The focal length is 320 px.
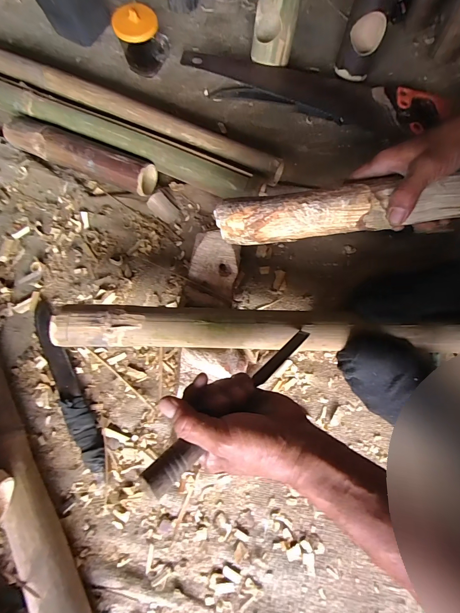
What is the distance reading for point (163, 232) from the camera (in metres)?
0.548

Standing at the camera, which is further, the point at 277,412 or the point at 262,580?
the point at 262,580

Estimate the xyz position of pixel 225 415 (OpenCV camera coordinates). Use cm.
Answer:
(-0.4, 9.8, 30.2)

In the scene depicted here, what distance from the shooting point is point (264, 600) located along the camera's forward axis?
0.426 m

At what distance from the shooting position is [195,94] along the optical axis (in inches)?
23.94

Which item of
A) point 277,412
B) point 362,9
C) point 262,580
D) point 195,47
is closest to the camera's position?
point 277,412

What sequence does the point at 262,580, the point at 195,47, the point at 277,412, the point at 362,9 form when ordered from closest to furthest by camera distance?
the point at 277,412, the point at 262,580, the point at 362,9, the point at 195,47

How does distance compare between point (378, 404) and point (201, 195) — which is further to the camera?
point (201, 195)

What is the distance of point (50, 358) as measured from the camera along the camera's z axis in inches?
19.69

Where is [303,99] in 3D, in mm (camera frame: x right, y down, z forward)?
(131, -366, 543)

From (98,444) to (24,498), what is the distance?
94mm

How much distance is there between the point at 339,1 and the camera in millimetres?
642

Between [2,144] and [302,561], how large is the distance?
0.805m

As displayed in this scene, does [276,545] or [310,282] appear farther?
[310,282]

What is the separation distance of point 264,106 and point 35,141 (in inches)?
16.08

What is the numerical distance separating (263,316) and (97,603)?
0.410m

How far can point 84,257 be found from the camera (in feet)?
1.774

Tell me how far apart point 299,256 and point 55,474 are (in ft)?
1.569

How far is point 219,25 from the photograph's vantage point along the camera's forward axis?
653 mm

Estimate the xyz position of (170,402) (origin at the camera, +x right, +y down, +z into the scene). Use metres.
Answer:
(-0.053, 0.084, 0.297)

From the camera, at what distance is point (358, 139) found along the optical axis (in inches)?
22.14

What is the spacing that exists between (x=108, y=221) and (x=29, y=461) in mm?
365

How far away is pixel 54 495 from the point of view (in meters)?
0.463
